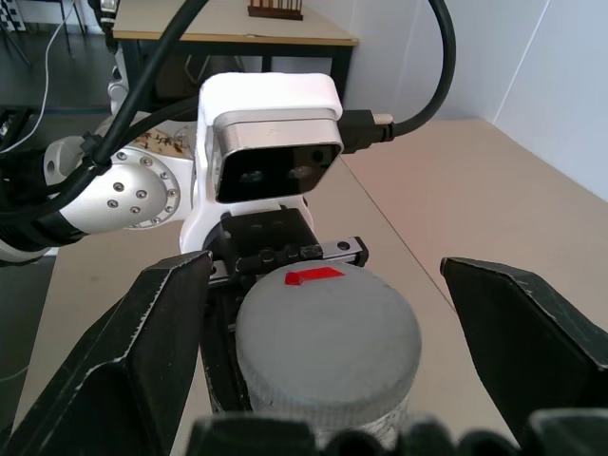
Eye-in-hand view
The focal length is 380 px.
Question: Tell me the distance from the viewpoint to the lid at (328,332). [centimetres] Answer in JSON.
Answer: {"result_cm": 9.3}

Question: The lid at (328,332) from the surface at (386,198), distance in centimetres? Answer in JSON.
Answer: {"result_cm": 47.1}

Question: Can you tell how far the surface at (266,85) is from the camera in centimetres? Answer in JSON.
Answer: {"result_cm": 11.6}

Question: What's the distance between the surface at (266,85) and the surface at (500,97) in centimetres? Answer in JSON.
Answer: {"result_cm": 84.2}

Question: How far does the camera sit from the surface at (85,175) in centimetres? Answer in JSON.
Answer: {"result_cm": 15.1}

